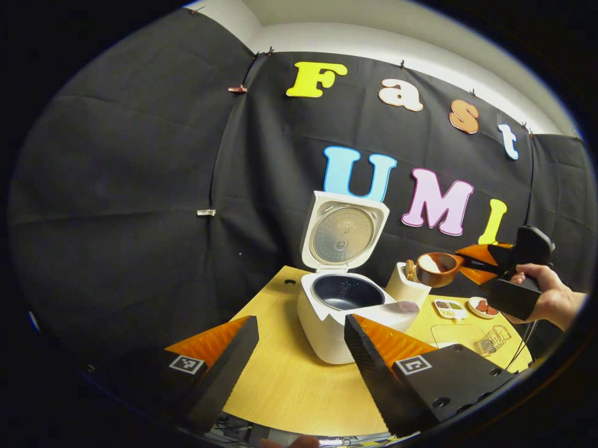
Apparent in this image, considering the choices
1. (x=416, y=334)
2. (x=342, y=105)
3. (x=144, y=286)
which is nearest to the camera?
(x=416, y=334)

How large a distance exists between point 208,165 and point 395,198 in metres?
0.862

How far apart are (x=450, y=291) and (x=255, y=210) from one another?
1.075 m

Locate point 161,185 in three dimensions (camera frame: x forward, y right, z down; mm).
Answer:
(593, -504, -167)

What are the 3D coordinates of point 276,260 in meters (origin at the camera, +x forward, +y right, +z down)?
(0.954, -0.109, 0.202)

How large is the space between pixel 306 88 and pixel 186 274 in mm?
1161

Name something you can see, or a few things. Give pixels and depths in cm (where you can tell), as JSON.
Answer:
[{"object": "tabletop", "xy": [285, 379], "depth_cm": 29.1}, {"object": "rice cooker", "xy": [335, 311]}, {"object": "white chopstick holder", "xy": [407, 286], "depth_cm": 55.6}]

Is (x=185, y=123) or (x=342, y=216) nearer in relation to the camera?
(x=342, y=216)

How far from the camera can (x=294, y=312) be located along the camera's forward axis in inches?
22.42

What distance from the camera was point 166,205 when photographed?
634 mm

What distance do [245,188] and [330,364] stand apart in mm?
853

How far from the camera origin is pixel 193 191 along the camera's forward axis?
75.9 cm

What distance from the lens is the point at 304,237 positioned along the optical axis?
0.531 meters

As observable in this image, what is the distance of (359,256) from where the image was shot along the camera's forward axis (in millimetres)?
616

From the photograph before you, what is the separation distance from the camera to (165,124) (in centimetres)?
51.1

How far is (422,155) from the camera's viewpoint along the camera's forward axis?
74.9 cm

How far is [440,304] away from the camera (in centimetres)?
62.0

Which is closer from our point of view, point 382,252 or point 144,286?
point 144,286
